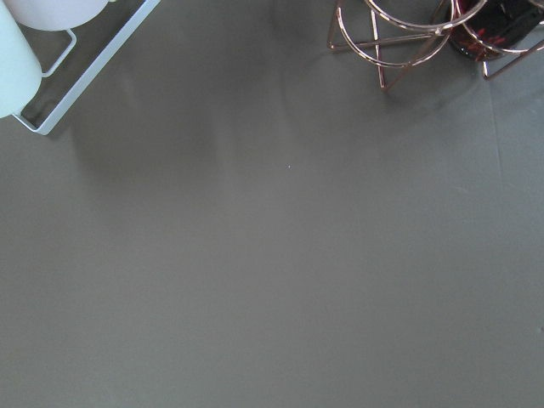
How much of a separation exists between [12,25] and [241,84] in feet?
0.58

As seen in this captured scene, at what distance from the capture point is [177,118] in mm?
357

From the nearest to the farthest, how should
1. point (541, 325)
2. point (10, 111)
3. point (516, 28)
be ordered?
point (10, 111)
point (516, 28)
point (541, 325)

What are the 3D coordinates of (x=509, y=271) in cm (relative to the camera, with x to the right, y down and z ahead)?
(20.7, 5.7, 34.5)

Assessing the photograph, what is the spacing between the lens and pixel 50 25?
0.881 feet

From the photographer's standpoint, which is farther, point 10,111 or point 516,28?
point 516,28

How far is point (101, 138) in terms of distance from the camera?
35.8 centimetres

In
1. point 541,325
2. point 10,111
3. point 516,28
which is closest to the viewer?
point 10,111

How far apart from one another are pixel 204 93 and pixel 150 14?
8.9 cm

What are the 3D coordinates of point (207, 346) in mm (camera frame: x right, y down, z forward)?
(-57, 124, 350)

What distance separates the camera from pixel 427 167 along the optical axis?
35.0 centimetres

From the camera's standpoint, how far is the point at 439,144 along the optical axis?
350 mm

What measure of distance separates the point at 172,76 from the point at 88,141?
0.315ft

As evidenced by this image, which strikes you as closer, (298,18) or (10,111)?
(10,111)

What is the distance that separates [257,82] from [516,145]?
0.24 metres

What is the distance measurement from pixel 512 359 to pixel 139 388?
32.8 cm

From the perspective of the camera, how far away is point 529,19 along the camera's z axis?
0.931 ft

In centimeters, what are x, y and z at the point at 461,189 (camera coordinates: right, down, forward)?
(16.7, -1.4, 34.8)

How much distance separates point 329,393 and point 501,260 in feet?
0.62

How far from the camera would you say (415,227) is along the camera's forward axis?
0.35 metres

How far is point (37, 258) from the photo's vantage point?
35.6cm

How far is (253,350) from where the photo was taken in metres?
0.35
